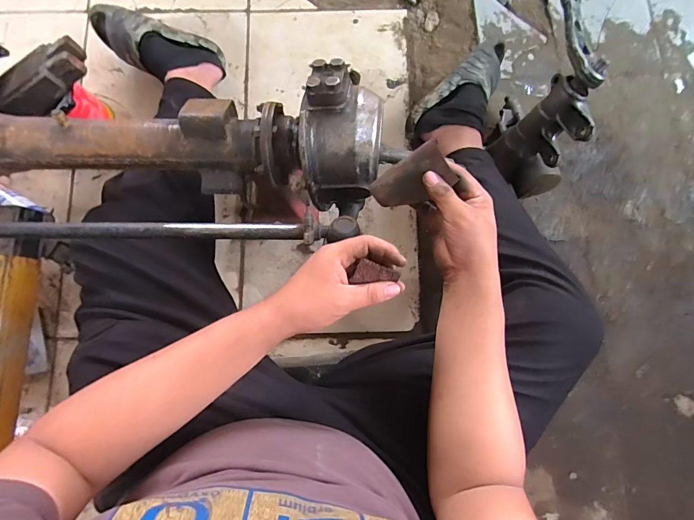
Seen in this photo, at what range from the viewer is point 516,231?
64.5 cm

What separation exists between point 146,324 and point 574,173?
875 millimetres

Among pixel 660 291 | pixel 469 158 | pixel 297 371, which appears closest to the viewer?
pixel 297 371

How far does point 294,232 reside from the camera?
0.515 metres

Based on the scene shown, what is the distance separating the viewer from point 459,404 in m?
0.430

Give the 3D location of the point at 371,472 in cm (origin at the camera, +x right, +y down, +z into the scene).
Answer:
(2.6, 21.6, 39.5)

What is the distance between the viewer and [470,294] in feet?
1.415

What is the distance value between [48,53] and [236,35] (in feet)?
1.230

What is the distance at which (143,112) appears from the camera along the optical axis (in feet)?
2.947

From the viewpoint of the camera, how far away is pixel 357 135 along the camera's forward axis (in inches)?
19.67

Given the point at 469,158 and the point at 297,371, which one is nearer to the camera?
the point at 297,371

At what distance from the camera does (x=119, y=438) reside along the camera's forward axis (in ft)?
1.209

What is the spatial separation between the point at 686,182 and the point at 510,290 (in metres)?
0.599

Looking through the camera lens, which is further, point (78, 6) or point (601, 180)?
point (78, 6)

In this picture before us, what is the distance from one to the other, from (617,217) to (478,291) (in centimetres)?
59.3

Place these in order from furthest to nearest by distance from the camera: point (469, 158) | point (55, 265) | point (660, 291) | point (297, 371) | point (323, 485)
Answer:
point (55, 265) > point (660, 291) > point (469, 158) > point (297, 371) > point (323, 485)

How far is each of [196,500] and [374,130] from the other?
43.9cm

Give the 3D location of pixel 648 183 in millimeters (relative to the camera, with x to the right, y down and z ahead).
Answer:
(659, -167, 801)

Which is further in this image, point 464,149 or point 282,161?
point 464,149

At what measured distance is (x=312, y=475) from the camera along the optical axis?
14.02 inches

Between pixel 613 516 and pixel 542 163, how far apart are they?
692 millimetres

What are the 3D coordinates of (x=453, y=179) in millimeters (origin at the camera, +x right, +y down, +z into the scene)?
(122, -92, 428)

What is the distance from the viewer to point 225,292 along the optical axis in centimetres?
63.4
